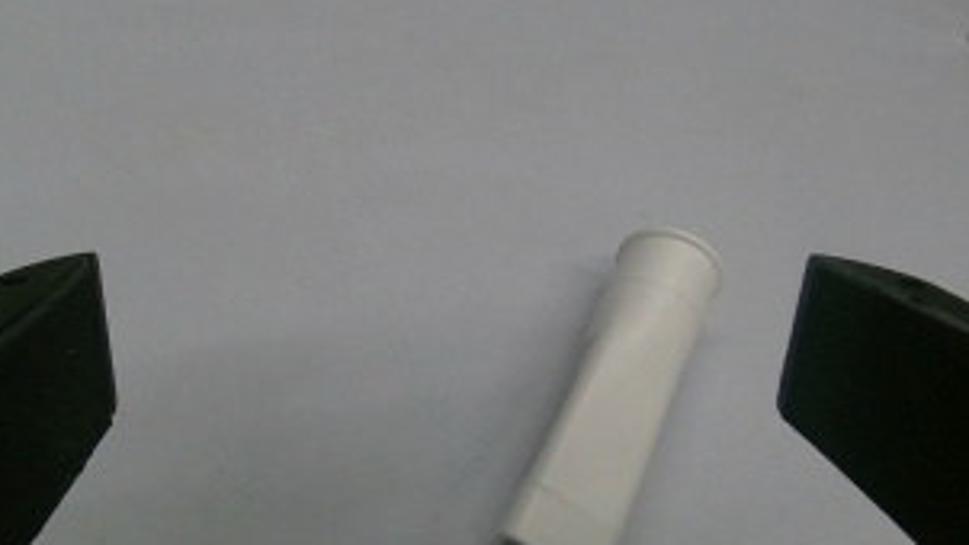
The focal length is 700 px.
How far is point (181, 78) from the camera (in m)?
0.223
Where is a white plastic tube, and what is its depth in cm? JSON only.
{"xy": [569, 514], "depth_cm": 13.2}
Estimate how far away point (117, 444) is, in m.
0.149
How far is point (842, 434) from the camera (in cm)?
8.5
